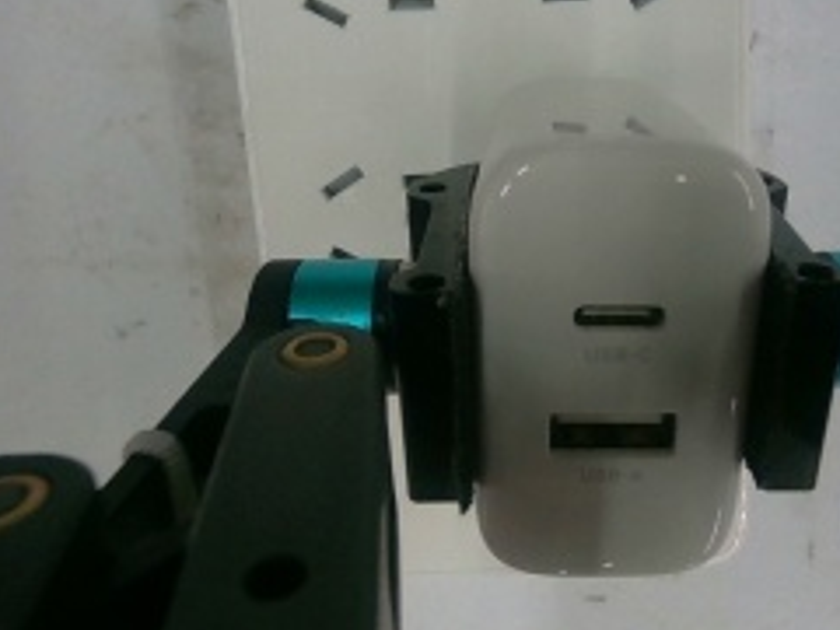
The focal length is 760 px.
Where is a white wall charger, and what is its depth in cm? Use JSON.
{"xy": [617, 253], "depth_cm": 8.8}
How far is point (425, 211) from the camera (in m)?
0.10
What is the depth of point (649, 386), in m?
0.09
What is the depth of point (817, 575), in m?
0.18
